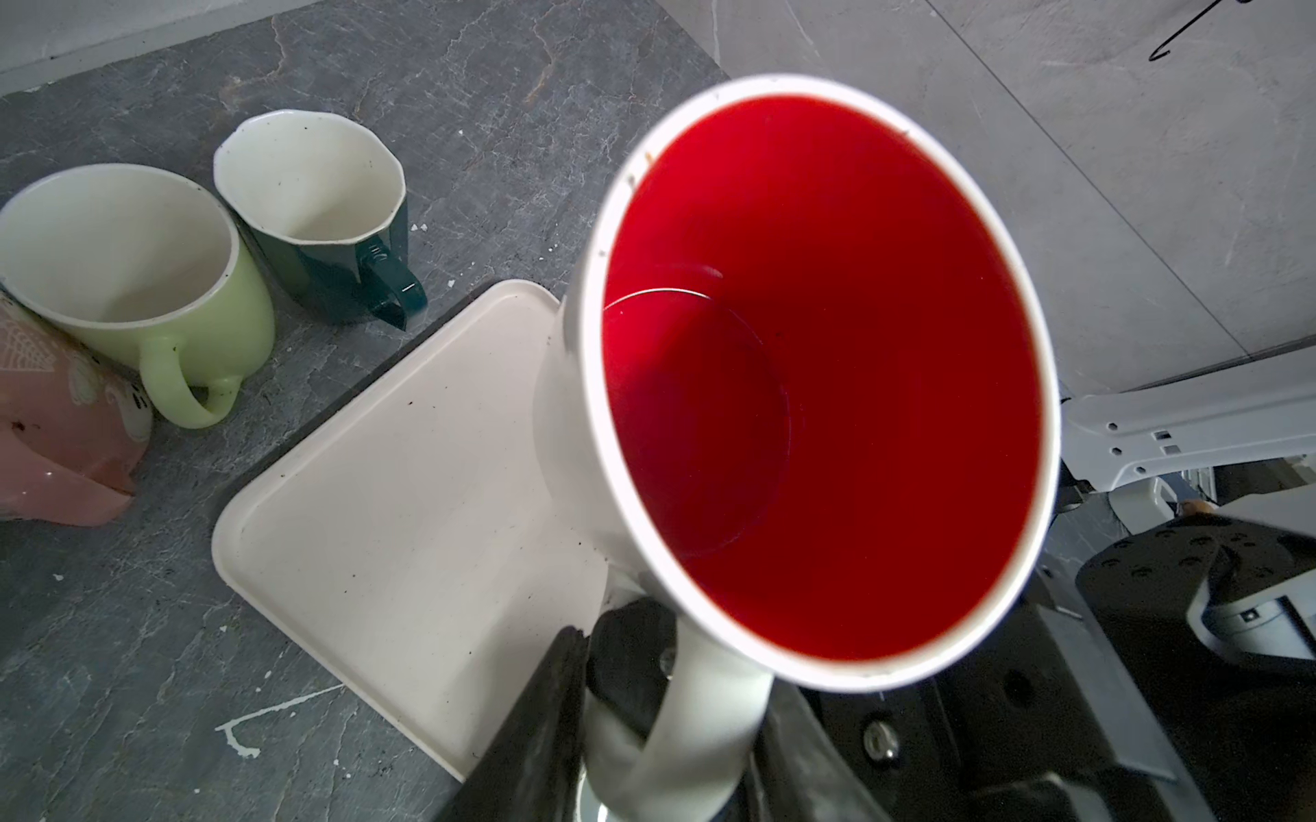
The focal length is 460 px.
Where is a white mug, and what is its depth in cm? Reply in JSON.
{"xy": [797, 361], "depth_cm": 12.0}
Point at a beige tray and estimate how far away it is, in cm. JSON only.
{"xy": [395, 543], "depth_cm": 30.1}
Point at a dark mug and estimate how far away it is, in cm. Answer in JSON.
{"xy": [308, 175], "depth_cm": 27.1}
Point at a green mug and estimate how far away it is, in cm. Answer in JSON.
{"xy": [125, 258], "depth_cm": 24.0}
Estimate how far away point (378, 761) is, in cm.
26.6
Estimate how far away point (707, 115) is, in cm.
6.6
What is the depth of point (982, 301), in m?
0.084
